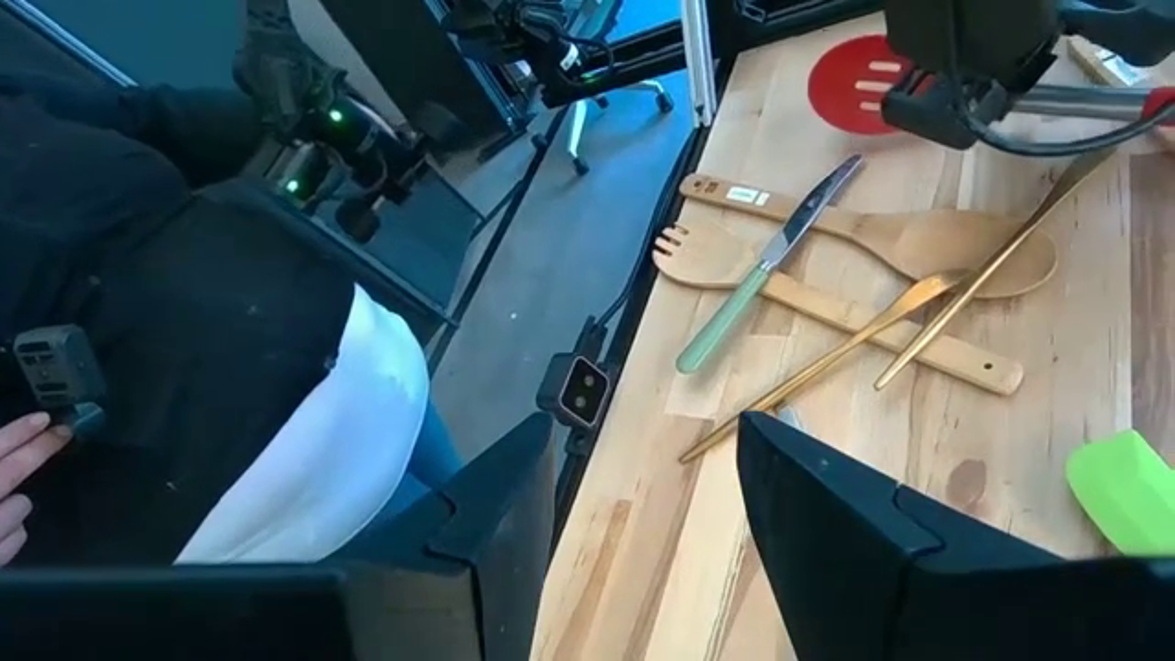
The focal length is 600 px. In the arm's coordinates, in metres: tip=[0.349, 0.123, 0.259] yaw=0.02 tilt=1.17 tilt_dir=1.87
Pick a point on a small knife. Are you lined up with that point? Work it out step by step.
Small knife: pixel (727, 316)
Spot straight below the gripper: below the picture
Offset right in the picture: about -0.052 m
Offset up in the picture: about 0.241 m
Picture right, in the arm's axes = (cos(yaw), sin(yaw)) = (cos(0.02), sin(0.02)) = (1.000, 0.020)
Picture up, in the arm's axes = (-sin(yaw), cos(yaw)) = (-0.020, 1.000)
Move = offset right * picture right + offset up * picture up = -0.052 * (1.000, 0.020) + 0.241 * (-0.020, 1.000) = (-0.057, 0.240) m
Target = tip + move = (0.349, 0.123) + (-0.057, 0.240) = (0.292, 0.363) m
Length of the move = sqrt((-0.057)^2 + 0.240^2) = 0.247 m
Lined up (within 0.02 m)? 0.247 >= 0.02, so no
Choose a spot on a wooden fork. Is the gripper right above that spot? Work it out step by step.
Wooden fork: pixel (689, 248)
Spot straight below the gripper: below the picture
Offset right in the picture: about -0.075 m
Offset up in the picture: about 0.339 m
Picture right, in the arm's axes = (cos(yaw), sin(yaw)) = (cos(0.02), sin(0.02)) = (1.000, 0.020)
Picture up, in the arm's axes = (-sin(yaw), cos(yaw)) = (-0.020, 1.000)
Move = offset right * picture right + offset up * picture up = -0.075 * (1.000, 0.020) + 0.339 * (-0.020, 1.000) = (-0.082, 0.338) m
Target = tip + move = (0.349, 0.123) + (-0.082, 0.338) = (0.267, 0.461) m
Length of the move = sqrt((-0.082)^2 + 0.338^2) = 0.348 m
Lined up (within 0.02 m)? 0.348 >= 0.02, so no
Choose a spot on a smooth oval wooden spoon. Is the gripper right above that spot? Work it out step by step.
Smooth oval wooden spoon: pixel (972, 248)
Spot straight below the gripper: below the picture
Offset right in the picture: about 0.108 m
Offset up in the picture: about 0.228 m
Picture right, in the arm's axes = (cos(yaw), sin(yaw)) = (cos(0.02), sin(0.02)) = (1.000, 0.020)
Picture up, in the arm's axes = (-sin(yaw), cos(yaw)) = (-0.020, 1.000)
Move = offset right * picture right + offset up * picture up = 0.108 * (1.000, 0.020) + 0.228 * (-0.020, 1.000) = (0.103, 0.230) m
Target = tip + move = (0.349, 0.123) + (0.103, 0.230) = (0.452, 0.353) m
Length of the move = sqrt(0.103^2 + 0.230^2) = 0.252 m
Lined up (within 0.02 m)? 0.252 >= 0.02, so no
